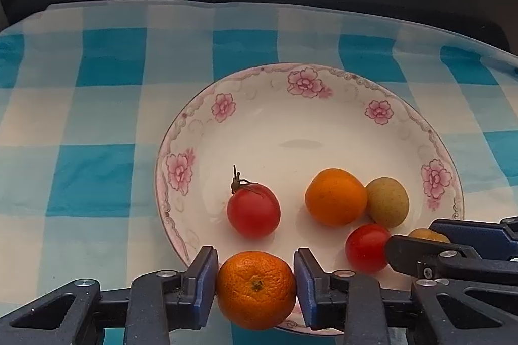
Would a robot be mistaken if it reported that the small tan-yellow round fruit near column 387, row 199 appears right of the red tomato near column 253, row 208 in the camera image?

no

A sideways reach starts at the small tan-yellow round fruit near column 387, row 199 and ends at the red tomato near column 253, row 208. Which image direction is that, right or left?

left

